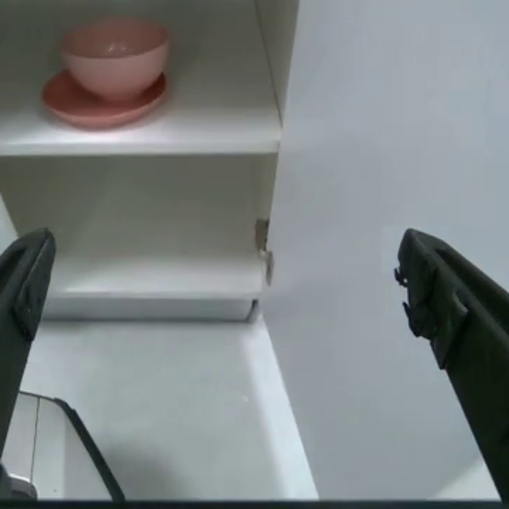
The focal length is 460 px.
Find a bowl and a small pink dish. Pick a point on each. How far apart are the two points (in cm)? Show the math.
Bowl: pixel (123, 61), depth ~ 54.6 cm
Small pink dish: pixel (82, 110), depth ~ 57.6 cm
Difference in the image plane ~ 7.5 cm
Depth difference = 57.6 - 54.6 = 3.0 cm
Distance = sqrt(difference in the image plane**2 + depth difference**2) = sqrt(7.5**2 + 3.0**2) = 8.1 cm
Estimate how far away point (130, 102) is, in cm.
58.2
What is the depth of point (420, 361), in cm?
32.8
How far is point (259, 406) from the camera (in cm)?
75.0
